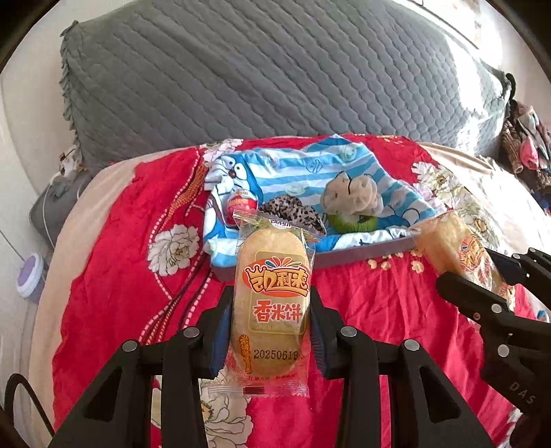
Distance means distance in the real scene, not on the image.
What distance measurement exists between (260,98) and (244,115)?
67mm

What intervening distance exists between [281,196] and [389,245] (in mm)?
172

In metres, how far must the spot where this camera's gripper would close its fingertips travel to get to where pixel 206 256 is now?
0.175

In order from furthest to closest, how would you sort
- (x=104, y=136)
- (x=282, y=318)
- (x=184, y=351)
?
1. (x=104, y=136)
2. (x=282, y=318)
3. (x=184, y=351)

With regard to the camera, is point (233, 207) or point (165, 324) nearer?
point (165, 324)

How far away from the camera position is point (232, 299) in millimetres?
102

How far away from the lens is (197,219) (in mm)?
327

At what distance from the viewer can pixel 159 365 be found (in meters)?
0.062

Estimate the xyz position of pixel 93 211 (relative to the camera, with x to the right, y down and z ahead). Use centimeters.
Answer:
(-40.8, -5.7, 35.8)

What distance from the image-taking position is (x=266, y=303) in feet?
0.316

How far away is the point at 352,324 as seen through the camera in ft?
0.699

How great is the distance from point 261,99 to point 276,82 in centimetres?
6.6

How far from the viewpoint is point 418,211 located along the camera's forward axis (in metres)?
0.251

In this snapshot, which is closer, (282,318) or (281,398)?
(282,318)

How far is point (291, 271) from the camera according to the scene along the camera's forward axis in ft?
0.345

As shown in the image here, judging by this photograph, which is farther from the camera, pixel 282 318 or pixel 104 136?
pixel 104 136

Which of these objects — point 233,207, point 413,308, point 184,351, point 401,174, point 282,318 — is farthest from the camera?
point 401,174

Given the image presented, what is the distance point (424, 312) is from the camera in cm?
20.8

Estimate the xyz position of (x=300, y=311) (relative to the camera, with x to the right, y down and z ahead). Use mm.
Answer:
(13, 36, 96)

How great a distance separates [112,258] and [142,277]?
0.073 metres

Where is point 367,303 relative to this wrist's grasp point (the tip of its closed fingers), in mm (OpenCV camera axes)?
(116, 47, 100)

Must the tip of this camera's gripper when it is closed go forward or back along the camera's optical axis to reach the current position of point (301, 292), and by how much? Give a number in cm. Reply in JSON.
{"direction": "back", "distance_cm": 3.0}

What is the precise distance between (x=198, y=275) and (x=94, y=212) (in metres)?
0.332

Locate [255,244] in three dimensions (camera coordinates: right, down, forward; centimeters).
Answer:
(-0.9, 0.4, 11.2)

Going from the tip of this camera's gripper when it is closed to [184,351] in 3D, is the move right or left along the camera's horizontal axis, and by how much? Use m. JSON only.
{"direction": "left", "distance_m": 0.031}

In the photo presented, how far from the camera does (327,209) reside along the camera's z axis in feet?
0.947

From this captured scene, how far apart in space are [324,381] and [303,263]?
15.8cm
